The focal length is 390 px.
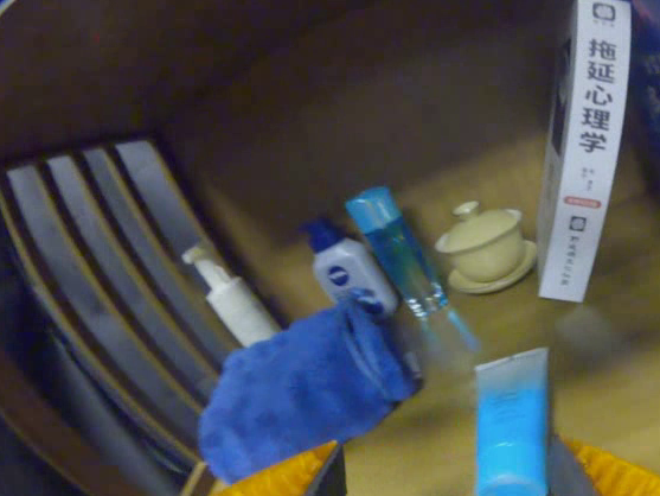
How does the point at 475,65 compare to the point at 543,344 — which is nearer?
the point at 543,344

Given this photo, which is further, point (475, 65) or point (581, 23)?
point (475, 65)

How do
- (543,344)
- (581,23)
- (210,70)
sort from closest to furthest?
(581,23) → (543,344) → (210,70)

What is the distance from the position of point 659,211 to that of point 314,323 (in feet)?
1.15

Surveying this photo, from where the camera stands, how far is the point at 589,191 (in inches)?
7.96

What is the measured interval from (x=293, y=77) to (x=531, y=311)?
35.8 cm

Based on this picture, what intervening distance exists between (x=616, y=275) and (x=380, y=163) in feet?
0.85

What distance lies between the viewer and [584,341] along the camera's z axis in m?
0.20

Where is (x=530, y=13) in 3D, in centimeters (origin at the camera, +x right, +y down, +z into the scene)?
(17.6, -29.8, 30.1)

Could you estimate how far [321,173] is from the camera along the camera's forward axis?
41.6 centimetres

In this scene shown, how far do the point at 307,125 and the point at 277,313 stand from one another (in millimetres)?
257

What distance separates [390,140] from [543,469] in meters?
0.36

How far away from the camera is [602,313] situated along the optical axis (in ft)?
0.69

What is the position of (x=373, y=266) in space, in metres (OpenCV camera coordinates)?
(0.043, 0.021, 0.380)

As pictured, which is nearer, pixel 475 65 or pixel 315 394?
pixel 315 394

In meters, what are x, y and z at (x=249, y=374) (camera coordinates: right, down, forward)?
(-0.065, 0.103, 0.275)

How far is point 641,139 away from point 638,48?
0.17 m

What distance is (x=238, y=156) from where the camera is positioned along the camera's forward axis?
1.416ft

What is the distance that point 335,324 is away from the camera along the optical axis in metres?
0.26

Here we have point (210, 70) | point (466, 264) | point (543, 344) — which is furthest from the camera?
point (210, 70)

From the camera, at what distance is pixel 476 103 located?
35.2 centimetres

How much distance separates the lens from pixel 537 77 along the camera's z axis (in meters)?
0.33

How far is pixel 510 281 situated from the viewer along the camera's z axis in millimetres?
301
